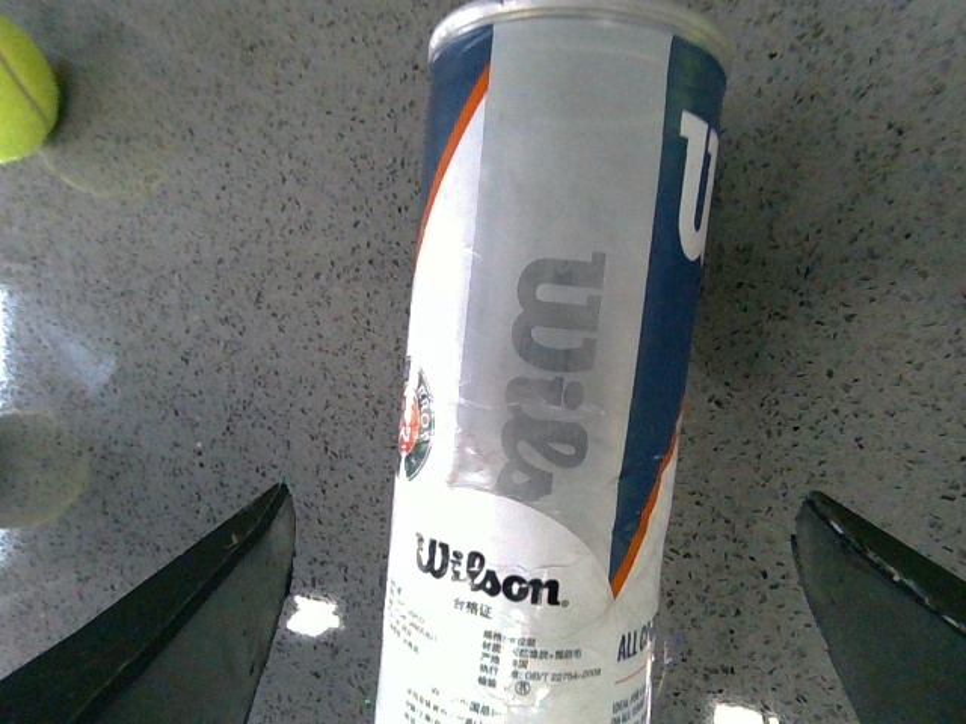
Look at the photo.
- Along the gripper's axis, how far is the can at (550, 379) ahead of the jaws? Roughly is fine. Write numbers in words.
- three centimetres
